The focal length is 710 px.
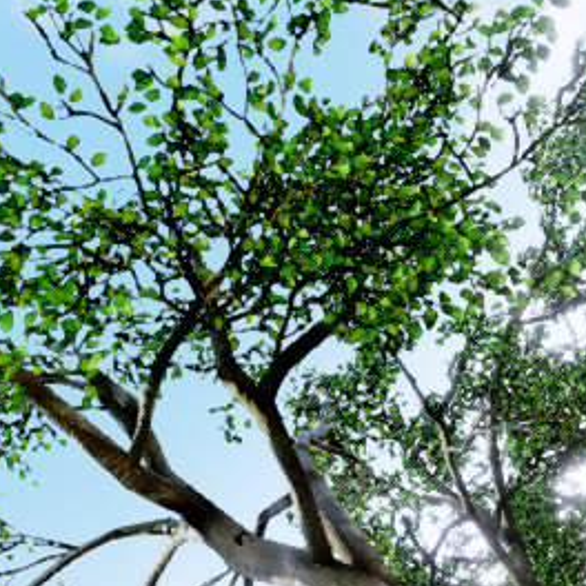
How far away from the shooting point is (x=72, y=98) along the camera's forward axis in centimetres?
520

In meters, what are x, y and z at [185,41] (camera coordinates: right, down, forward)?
(-0.68, -1.63, 4.56)

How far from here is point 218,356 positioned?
234 inches

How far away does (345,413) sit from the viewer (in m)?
13.1

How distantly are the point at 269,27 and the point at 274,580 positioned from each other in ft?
14.5

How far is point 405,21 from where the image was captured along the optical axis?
5.88 metres

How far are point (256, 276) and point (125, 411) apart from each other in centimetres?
231

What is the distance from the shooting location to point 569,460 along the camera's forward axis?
601 inches

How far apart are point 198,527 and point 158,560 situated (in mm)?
3783

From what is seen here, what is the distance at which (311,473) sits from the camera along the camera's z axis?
287 inches

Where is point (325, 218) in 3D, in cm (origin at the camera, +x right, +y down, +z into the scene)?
(26, -60, 551)

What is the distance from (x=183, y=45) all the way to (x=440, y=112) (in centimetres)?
412

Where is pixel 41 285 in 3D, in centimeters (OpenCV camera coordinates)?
(-160, -7, 465)

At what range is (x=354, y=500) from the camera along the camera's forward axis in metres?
12.0

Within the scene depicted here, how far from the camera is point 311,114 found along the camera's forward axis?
18.1 ft

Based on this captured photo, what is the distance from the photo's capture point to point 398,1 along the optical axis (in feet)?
18.7
